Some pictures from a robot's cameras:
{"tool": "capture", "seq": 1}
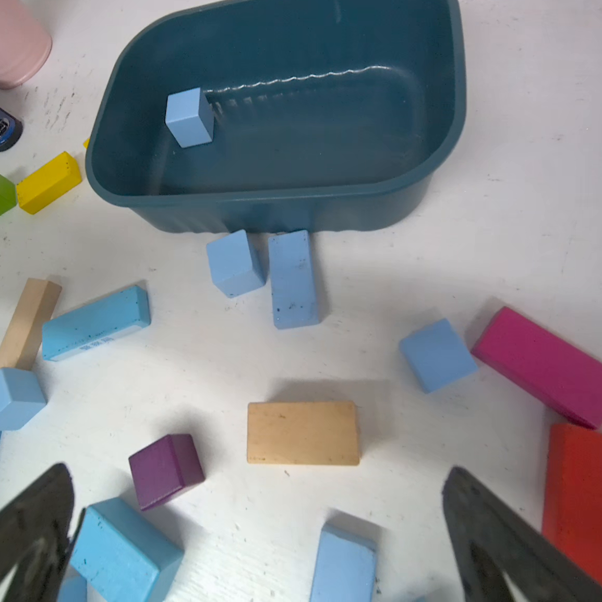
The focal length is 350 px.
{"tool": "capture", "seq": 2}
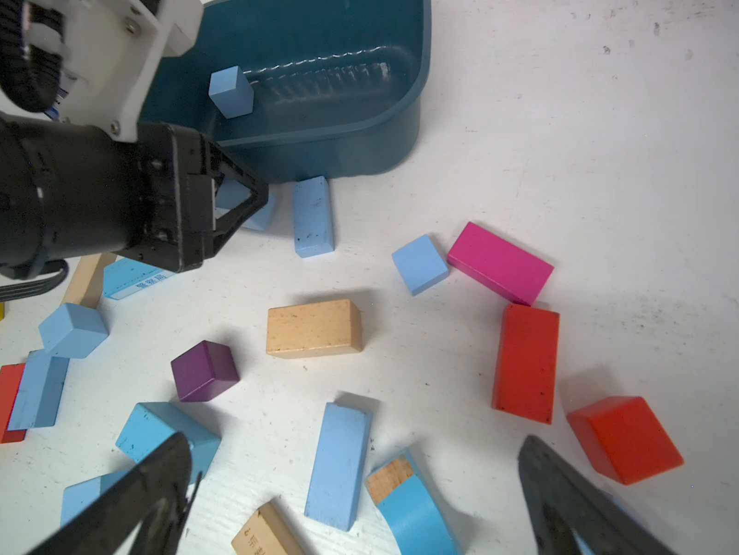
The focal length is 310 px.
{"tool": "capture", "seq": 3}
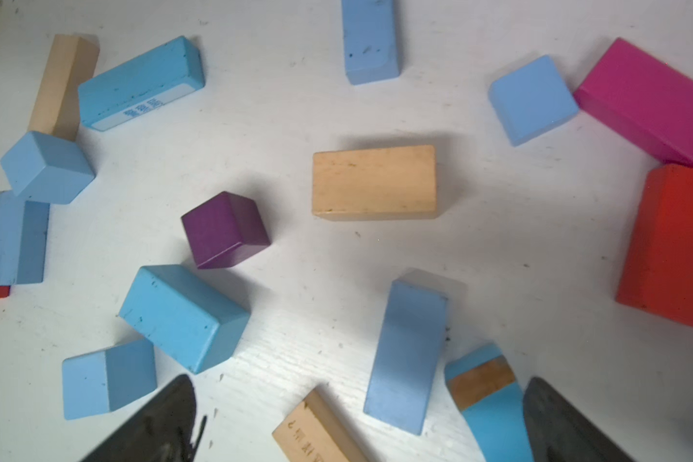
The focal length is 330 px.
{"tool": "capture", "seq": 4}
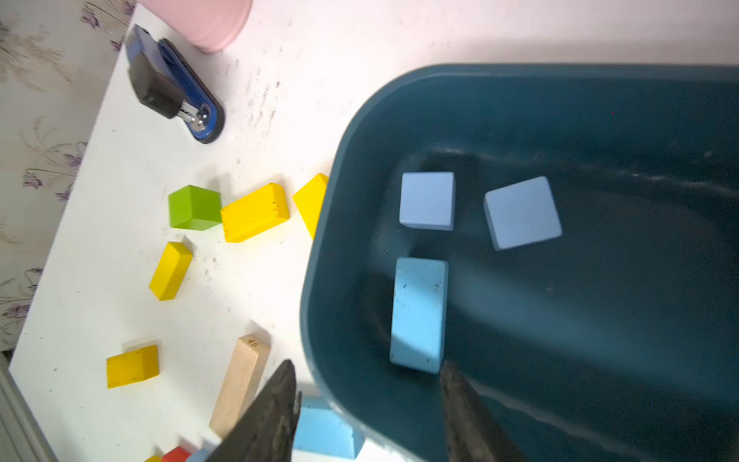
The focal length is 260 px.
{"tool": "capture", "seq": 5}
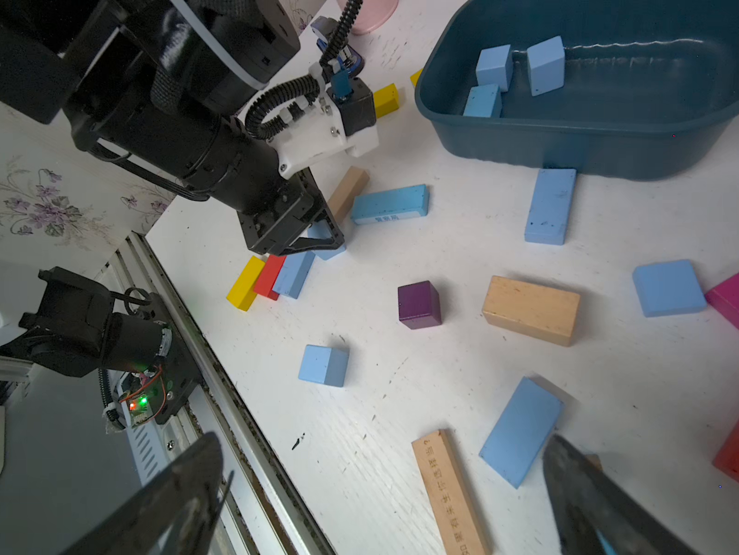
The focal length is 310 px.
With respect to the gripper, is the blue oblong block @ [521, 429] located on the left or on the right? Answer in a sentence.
With respect to the fingers, the blue oblong block @ [521, 429] is located on the right.

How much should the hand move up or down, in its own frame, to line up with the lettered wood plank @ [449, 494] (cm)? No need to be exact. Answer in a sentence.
In the end effector frame, the vertical misalignment between the approach axis and the lettered wood plank @ [449, 494] is 13 cm down.

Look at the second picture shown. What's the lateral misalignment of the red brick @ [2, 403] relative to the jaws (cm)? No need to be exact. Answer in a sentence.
For the fingers to line up with the red brick @ [2, 403], the hand should shift 30 cm left.

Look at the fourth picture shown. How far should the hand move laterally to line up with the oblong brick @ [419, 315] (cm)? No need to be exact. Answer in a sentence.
The left-right offset of the oblong brick @ [419, 315] with respect to the end effector is 3 cm right.

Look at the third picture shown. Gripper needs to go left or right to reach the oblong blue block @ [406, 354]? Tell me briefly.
The oblong blue block @ [406, 354] lies to the gripper's right.

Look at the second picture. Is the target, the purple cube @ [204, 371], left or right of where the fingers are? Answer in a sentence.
In the photo, the purple cube @ [204, 371] is found to the left of the gripper.

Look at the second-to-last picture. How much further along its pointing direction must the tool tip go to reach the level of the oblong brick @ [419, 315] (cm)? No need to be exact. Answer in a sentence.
Counting only the direction the gripper points, the oblong brick @ [419, 315] is ahead of the jaw tips by 5 cm.

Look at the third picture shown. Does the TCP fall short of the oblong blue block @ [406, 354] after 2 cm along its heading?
Yes

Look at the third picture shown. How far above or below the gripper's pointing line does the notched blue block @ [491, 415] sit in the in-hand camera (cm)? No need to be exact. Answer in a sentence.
To line the gripper up with the notched blue block @ [491, 415] in its own frame, it must move 5 cm down.

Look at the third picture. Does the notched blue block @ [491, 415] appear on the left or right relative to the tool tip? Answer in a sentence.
Relative to the gripper, the notched blue block @ [491, 415] is on the right.

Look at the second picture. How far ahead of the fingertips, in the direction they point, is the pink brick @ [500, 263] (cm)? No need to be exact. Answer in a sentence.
The along-axis distance from the fingertips to the pink brick @ [500, 263] works out to 13 cm.

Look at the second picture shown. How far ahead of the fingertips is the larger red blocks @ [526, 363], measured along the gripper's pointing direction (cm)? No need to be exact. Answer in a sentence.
The approach-axis offset between the TCP and the larger red blocks @ [526, 363] is 8 cm.

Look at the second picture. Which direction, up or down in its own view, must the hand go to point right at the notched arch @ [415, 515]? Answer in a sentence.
To point right at the notched arch @ [415, 515], the image-frame shift for the gripper is down.

